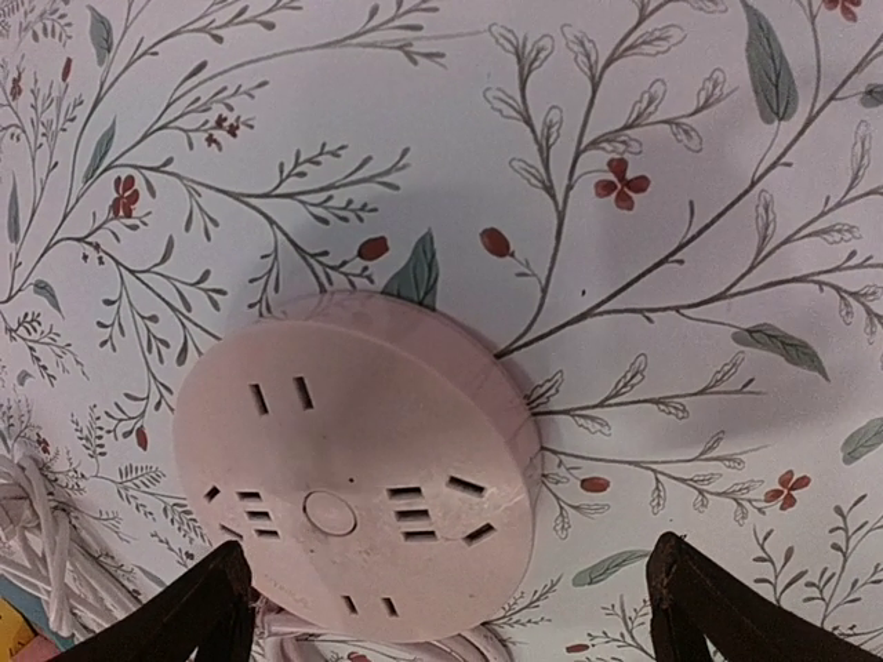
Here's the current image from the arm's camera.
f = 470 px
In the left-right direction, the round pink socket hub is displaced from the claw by 20 mm left.
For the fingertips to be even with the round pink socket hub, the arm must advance 17 mm.
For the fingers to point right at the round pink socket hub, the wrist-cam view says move up.
